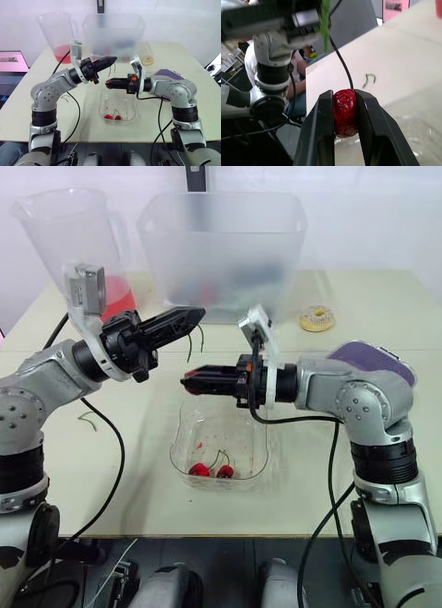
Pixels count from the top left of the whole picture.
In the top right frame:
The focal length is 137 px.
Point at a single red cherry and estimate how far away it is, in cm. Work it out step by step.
Position in the image: (344, 112)
Edges: (344, 89), (346, 137)
Size in pixels = √((346 - 344)² + (137 - 89)²) = 48 px
Real size ≈ 3.0 cm
Depth = focal length × real size / size in pixels = 137 × 3.0 / 48 = 8.6 cm
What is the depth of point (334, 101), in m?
0.085
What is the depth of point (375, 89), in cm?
31.4
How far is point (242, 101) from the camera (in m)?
0.256
